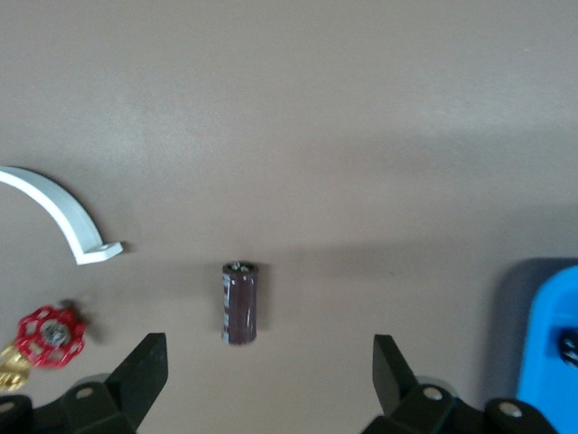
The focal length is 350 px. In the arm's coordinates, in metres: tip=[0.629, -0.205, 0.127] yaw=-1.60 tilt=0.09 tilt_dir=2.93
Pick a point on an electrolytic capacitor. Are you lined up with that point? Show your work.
Electrolytic capacitor: at (240, 303)
Spot straight below the gripper: (282, 268)
Error right in the image ≈ -0.031 m
Error up in the image ≈ -0.019 m
Image right, in the arm's axes = (cos(yaw), sin(yaw)) = (cos(-1.60), sin(-1.60)) = (-0.029, -1.000)
Image up, in the arm's axes = (-sin(yaw), cos(yaw)) = (1.000, -0.029)
Move = error right × image right + error up × image up = -0.031 × (-0.029, -1.000) + (-0.019) × (1.000, -0.029) = (-0.018, 0.032) m
Target = tip + move = (0.629, -0.205) + (-0.018, 0.032) = (0.611, -0.173) m
Length of the move = √((-0.018)² + 0.032²) = 0.037 m
Lined up (within 0.02 m)? 0.037 ≥ 0.02, so no
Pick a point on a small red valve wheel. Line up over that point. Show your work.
Small red valve wheel: at (51, 335)
Spot straight below the gripper: (282, 268)
Error right in the image ≈ -0.184 m
Error up in the image ≈ -0.043 m
Image right, in the arm's axes = (cos(yaw), sin(yaw)) = (cos(-1.60), sin(-1.60)) = (-0.029, -1.000)
Image up, in the arm's axes = (-sin(yaw), cos(yaw)) = (1.000, -0.029)
Move = error right × image right + error up × image up = -0.184 × (-0.029, -1.000) + (-0.043) × (1.000, -0.029) = (-0.038, 0.185) m
Target = tip + move = (0.629, -0.205) + (-0.038, 0.185) = (0.591, -0.020) m
Length of the move = √((-0.038)² + 0.185²) = 0.189 m
Lined up before the move (within 0.02 m)? 0.189 ≥ 0.02, so no
